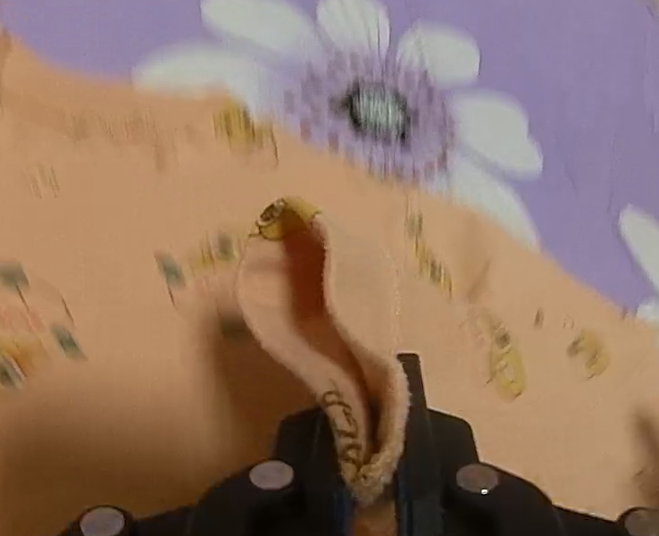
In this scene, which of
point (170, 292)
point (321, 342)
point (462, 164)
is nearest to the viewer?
point (321, 342)

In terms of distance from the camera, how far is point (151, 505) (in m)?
0.141

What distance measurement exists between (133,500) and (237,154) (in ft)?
0.464

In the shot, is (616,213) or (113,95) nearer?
(113,95)

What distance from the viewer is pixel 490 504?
73 mm

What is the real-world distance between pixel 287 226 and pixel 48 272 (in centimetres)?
9.4

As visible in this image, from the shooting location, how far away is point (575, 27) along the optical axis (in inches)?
16.63

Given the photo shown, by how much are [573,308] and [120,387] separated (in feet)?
0.662

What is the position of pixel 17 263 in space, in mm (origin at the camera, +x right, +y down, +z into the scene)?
(-103, 0, 160)

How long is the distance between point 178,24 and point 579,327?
0.256m

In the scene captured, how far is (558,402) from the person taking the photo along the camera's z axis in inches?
8.64

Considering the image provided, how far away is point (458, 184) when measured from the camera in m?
0.280

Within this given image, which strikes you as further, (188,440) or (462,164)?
(462,164)

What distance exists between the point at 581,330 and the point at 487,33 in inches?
10.29

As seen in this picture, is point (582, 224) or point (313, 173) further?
point (582, 224)

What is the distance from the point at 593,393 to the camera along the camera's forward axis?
0.757ft

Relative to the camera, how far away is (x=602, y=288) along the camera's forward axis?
28.5 centimetres

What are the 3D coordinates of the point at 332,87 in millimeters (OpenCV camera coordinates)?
(1, -96, 284)

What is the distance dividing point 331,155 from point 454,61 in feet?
0.531

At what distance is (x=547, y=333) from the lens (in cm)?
23.1

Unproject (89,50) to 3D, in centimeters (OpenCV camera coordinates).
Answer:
(-11.6, -10.0, 22.7)

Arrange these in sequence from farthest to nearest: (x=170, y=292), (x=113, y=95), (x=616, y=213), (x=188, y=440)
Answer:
(x=616, y=213), (x=113, y=95), (x=170, y=292), (x=188, y=440)

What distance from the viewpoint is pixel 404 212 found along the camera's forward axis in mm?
244
